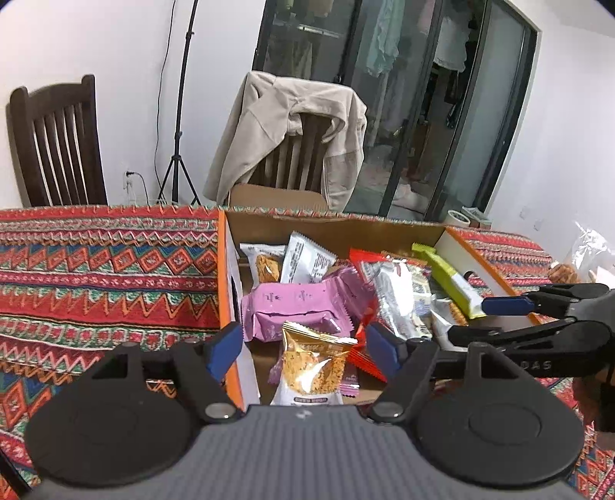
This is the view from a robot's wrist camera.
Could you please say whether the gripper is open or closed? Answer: The gripper is open, with a wide gap between its two fingers.
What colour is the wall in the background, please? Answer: The wall in the background is white.
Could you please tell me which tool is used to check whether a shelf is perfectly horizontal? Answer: A spirit level.
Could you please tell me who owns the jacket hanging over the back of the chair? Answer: I'm sorry, but the photo can't show who owns that jacket.
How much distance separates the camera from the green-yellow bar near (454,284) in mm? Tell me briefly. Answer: I'd estimate 309 mm.
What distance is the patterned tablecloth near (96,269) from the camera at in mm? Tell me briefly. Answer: Close to 265 mm.
